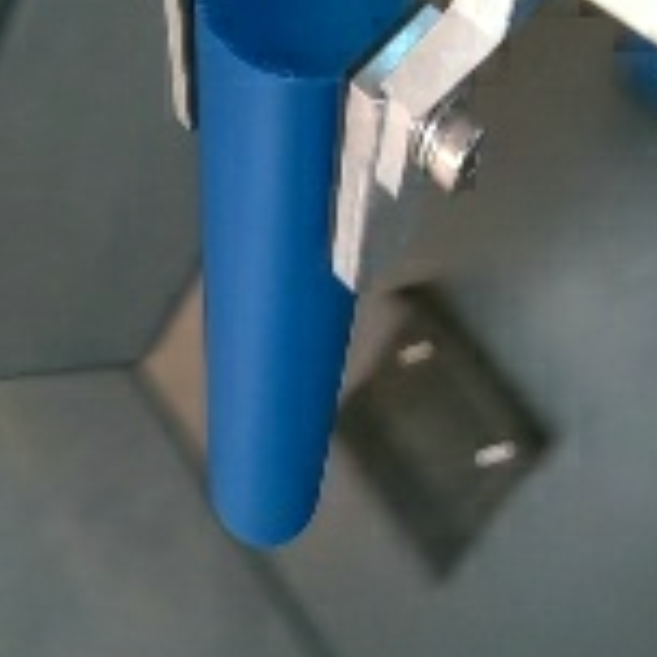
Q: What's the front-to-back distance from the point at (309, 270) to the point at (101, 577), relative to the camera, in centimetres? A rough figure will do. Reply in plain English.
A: The front-to-back separation from the point at (309, 270) back to the point at (101, 577) is 40 centimeters.
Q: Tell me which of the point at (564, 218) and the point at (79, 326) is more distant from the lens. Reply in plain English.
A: Of the pair the point at (564, 218) and the point at (79, 326), the one farther out is the point at (79, 326).
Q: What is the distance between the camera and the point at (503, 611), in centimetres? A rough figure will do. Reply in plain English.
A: From the viewpoint of this photo, the point at (503, 611) is 50 centimeters away.
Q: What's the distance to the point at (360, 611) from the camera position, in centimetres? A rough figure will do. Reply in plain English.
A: The point at (360, 611) is at a depth of 54 centimeters.
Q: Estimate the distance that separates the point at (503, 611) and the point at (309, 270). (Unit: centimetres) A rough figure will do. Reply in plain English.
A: The point at (503, 611) and the point at (309, 270) are 41 centimeters apart.
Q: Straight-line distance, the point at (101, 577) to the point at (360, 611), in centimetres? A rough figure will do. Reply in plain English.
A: The actual distance between the point at (101, 577) and the point at (360, 611) is close to 21 centimeters.
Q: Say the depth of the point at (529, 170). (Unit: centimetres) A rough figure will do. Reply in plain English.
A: From where the picture was taken, the point at (529, 170) is about 47 centimeters away.
